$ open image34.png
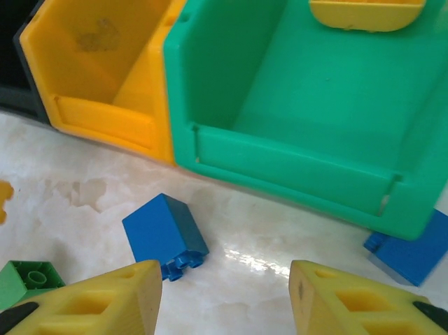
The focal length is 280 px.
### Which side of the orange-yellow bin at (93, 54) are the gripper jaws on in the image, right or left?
right

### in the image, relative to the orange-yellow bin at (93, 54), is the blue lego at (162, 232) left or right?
right

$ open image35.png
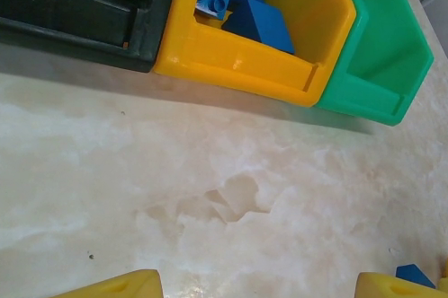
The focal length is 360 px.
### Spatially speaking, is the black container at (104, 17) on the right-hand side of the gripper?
no

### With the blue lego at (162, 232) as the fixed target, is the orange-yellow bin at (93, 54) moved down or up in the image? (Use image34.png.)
down

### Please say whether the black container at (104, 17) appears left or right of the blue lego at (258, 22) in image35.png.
left

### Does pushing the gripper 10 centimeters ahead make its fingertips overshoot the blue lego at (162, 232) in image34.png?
yes

